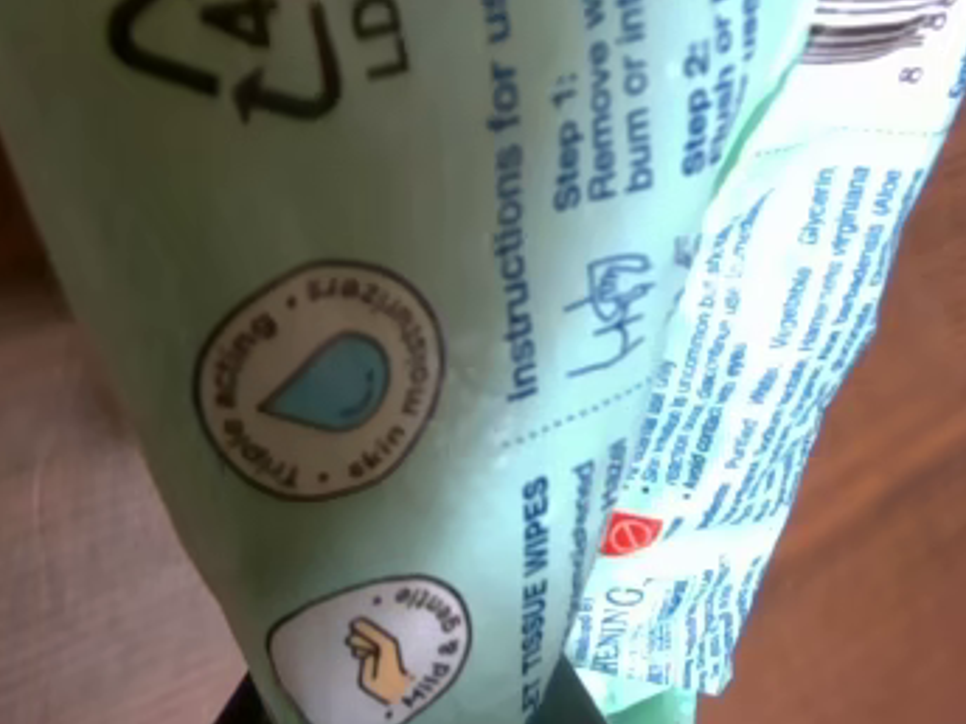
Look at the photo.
I'm wondering whether the small printed label at 369,646 is less wide than 0.03 metres. Answer yes or no.
yes
From the camera, how far is the small printed label at 369,646? A rough figure will do.
about 0.06 metres
